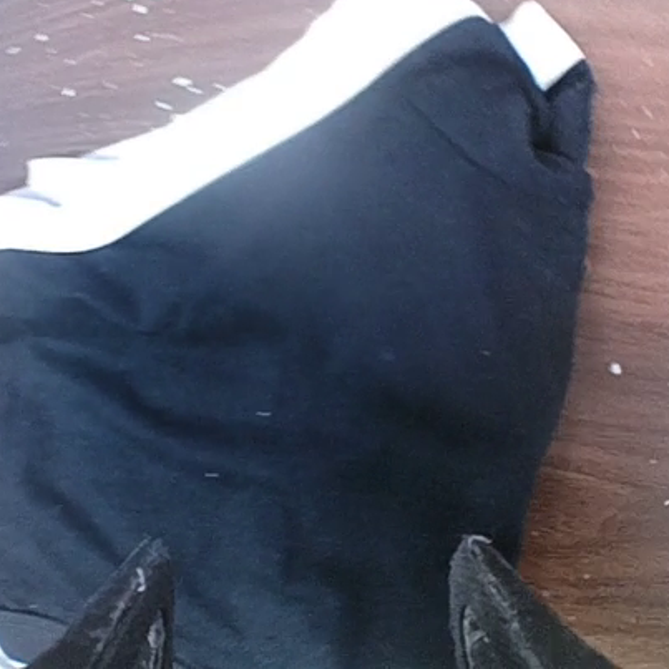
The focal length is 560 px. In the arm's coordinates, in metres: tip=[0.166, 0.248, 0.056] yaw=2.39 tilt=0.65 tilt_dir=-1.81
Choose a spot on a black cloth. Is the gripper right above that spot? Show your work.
Black cloth: pixel (301, 382)
Spot straight below the gripper: (372, 508)
Error right in the image ≈ -0.018 m
Error up in the image ≈ 0.032 m
Image right, in the arm's axes = (cos(yaw), sin(yaw)) = (cos(2.39), sin(2.39)) = (-0.731, 0.683)
Image up, in the arm's axes = (-sin(yaw), cos(yaw)) = (-0.683, -0.731)
Move = error right × image right + error up × image up = -0.018 × (-0.731, 0.683) + 0.032 × (-0.683, -0.731) = (-0.009, -0.036) m
New position = tip + move = (0.166, 0.248) + (-0.009, -0.036) = (0.157, 0.212) m
Distance to move = √((-0.009)² + (-0.036)²) = 0.037 m
Lined up (within 0.02 m)? 0.037 ≥ 0.02, so no
